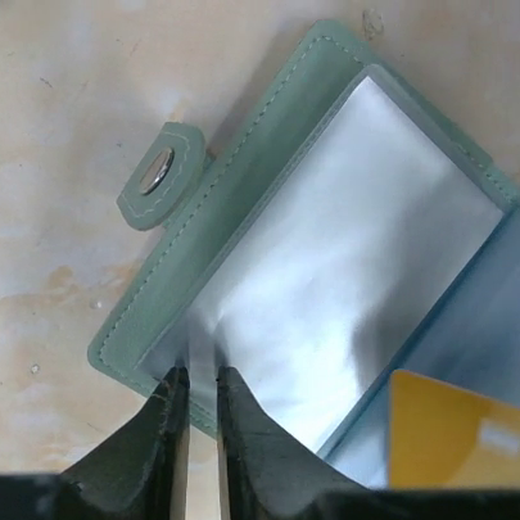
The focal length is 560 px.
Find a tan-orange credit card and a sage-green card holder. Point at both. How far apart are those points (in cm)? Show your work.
Tan-orange credit card: at (471, 442), depth ≈ 13.1 cm
Sage-green card holder: at (252, 298), depth ≈ 14.5 cm
Gap across the image ≈ 6.1 cm
Depth gap = 14.5 − 13.1 = 1.4 cm
Straight-line distance = √(gap across the image² + depth gap²) = √(6.1² + 1.4²) = 6.3 cm
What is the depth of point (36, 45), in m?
0.130
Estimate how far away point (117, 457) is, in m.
0.086
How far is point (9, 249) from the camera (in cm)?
14.1
